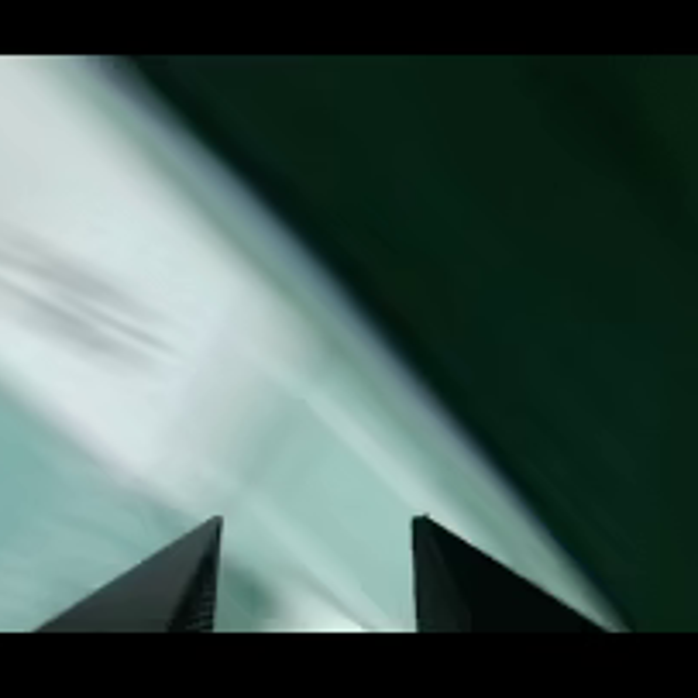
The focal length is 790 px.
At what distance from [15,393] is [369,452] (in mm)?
157

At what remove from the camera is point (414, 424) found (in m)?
0.365

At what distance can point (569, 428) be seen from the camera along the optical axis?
0.383 meters

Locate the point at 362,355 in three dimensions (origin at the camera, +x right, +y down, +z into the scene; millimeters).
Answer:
(6, 3, 356)

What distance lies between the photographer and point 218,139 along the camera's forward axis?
0.333 m

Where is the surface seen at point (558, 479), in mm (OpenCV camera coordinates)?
(101, 64, 385)

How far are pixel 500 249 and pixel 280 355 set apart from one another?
0.112 meters

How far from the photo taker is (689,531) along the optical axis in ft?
1.328

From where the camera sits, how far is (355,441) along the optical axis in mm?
359

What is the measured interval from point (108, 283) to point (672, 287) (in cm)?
26.2

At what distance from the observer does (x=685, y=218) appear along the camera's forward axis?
0.384 meters

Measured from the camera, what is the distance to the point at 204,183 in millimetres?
333

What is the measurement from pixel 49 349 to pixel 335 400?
0.410 ft

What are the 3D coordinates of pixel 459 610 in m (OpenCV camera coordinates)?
(0.022, 0.052, 0.155)

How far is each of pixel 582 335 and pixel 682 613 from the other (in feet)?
0.518

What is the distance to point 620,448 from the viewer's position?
391 mm

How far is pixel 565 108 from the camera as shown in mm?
365

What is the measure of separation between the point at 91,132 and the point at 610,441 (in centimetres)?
27.6
